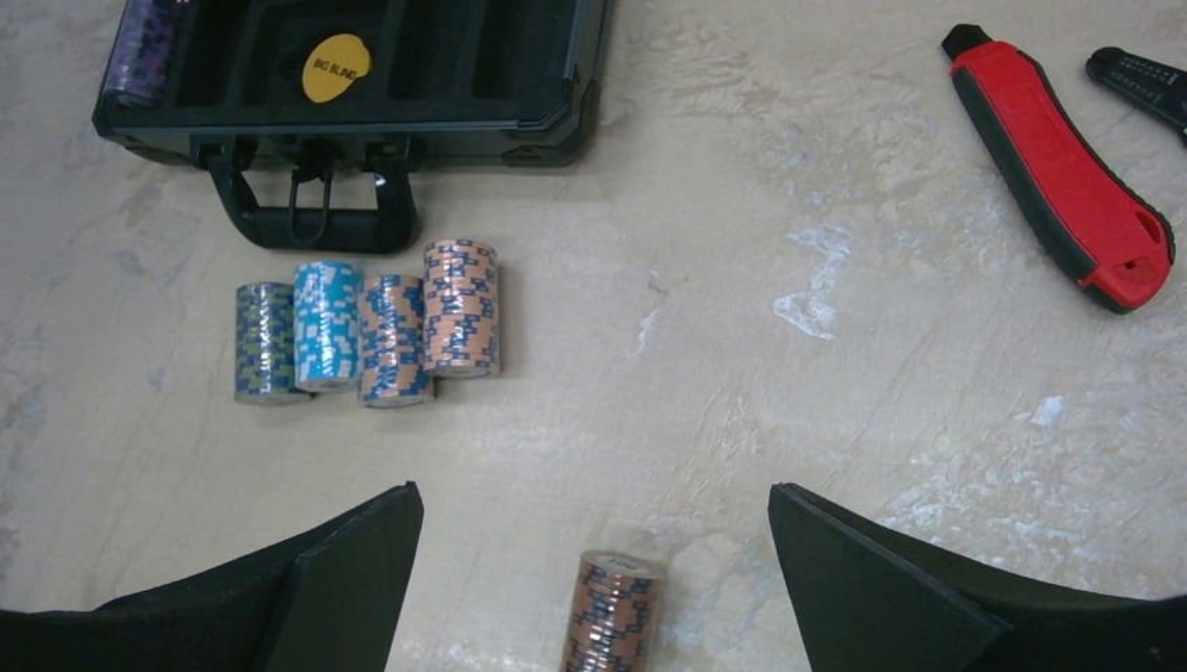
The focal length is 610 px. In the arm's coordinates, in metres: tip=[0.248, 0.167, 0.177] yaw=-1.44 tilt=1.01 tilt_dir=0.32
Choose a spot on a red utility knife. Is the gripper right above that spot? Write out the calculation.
Red utility knife: at (1106, 237)
Going straight down, the gripper lands at: (693, 495)
Error right in the image ≈ 0.185 m
Error up in the image ≈ 0.104 m
Image right, in the arm's axes = (cos(yaw), sin(yaw)) = (cos(-1.44), sin(-1.44)) = (0.130, -0.991)
Image up, in the arm's axes = (-sin(yaw), cos(yaw)) = (0.991, 0.130)
Move = error right × image right + error up × image up = 0.185 × (0.130, -0.991) + 0.104 × (0.991, 0.130) = (0.127, -0.170) m
Target = tip + move = (0.248, 0.167) + (0.127, -0.170) = (0.375, -0.003) m
Distance to move = √(0.127² + (-0.170)²) = 0.212 m
Lined up (within 0.02 m)? 0.212 ≥ 0.02, so no
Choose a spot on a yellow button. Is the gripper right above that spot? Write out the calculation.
Yellow button: at (335, 66)
Going straight down, the gripper lands at: (693, 495)
Error right in the image ≈ -0.200 m
Error up in the image ≈ 0.257 m
Image right, in the arm's axes = (cos(yaw), sin(yaw)) = (cos(-1.44), sin(-1.44)) = (0.130, -0.991)
Image up, in the arm's axes = (-sin(yaw), cos(yaw)) = (0.991, 0.130)
Move = error right × image right + error up × image up = -0.200 × (0.130, -0.991) + 0.257 × (0.991, 0.130) = (0.229, 0.232) m
Target = tip + move = (0.248, 0.167) + (0.229, 0.232) = (0.477, 0.399) m
Distance to move = √(0.229² + 0.232²) = 0.326 m
Lined up (within 0.02 m)? 0.326 ≥ 0.02, so no
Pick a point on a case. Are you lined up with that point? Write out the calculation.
Case: at (476, 94)
Going straight down, the gripper lands at: (693, 495)
Error right in the image ≈ -0.097 m
Error up in the image ≈ 0.207 m
Image right, in the arm's axes = (cos(yaw), sin(yaw)) = (cos(-1.44), sin(-1.44)) = (0.130, -0.991)
Image up, in the arm's axes = (-sin(yaw), cos(yaw)) = (0.991, 0.130)
Move = error right × image right + error up × image up = -0.097 × (0.130, -0.991) + 0.207 × (0.991, 0.130) = (0.193, 0.123) m
Target = tip + move = (0.248, 0.167) + (0.193, 0.123) = (0.441, 0.290) m
Distance to move = √(0.193² + 0.123²) = 0.229 m
Lined up (within 0.02 m)? 0.229 ≥ 0.02, so no
